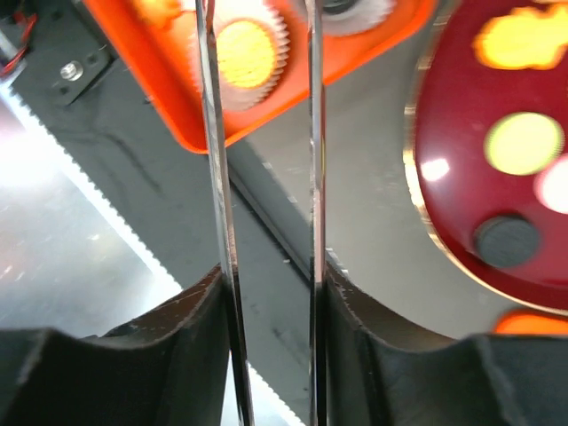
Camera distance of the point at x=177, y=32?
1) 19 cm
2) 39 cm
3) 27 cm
3)

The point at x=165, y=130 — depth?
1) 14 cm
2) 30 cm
2)

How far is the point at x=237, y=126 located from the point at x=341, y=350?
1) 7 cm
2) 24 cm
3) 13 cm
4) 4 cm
2)

